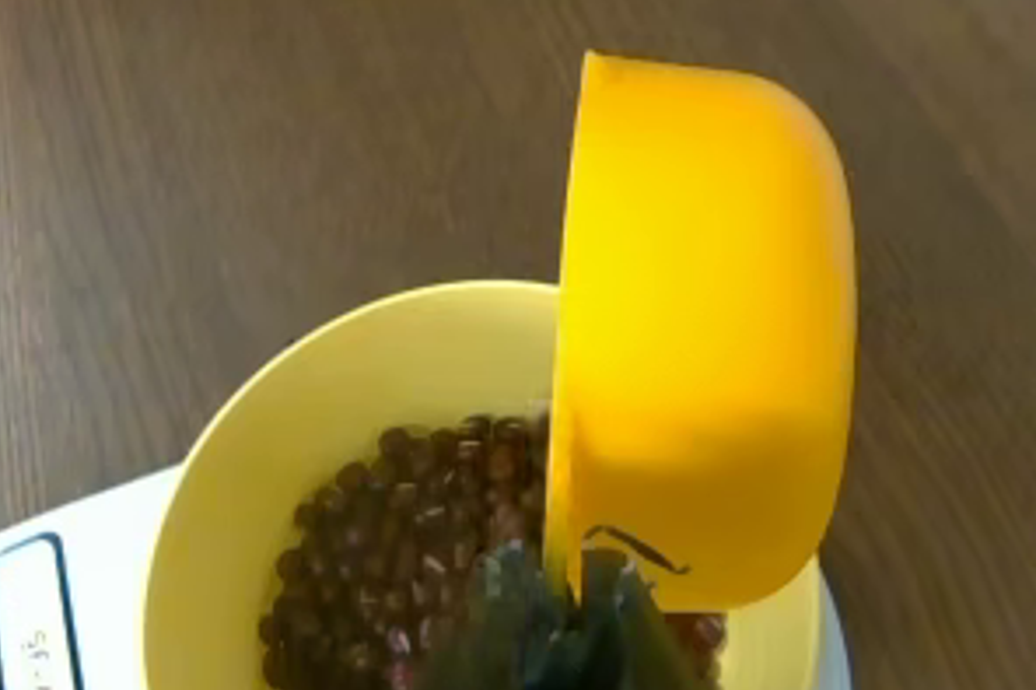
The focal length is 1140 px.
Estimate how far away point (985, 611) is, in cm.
28.0
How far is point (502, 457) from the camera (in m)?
0.251
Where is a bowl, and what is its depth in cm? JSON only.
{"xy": [428, 359], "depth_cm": 24.5}
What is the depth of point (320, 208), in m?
0.353
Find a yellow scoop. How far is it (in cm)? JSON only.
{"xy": [701, 394], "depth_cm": 10.6}
